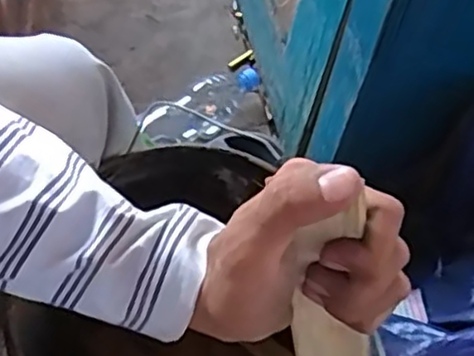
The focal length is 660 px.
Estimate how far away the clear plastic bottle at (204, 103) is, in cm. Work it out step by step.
Endpoints: (138, 117), (264, 107)
True size ≈ 20.2 cm
Size in the image = √((264 − 138)² + (117 − 107)²) = 126 px
Distance from the camera = focal length × true size / size in the image = 660 × 20.2 / 126 = 105.8 cm
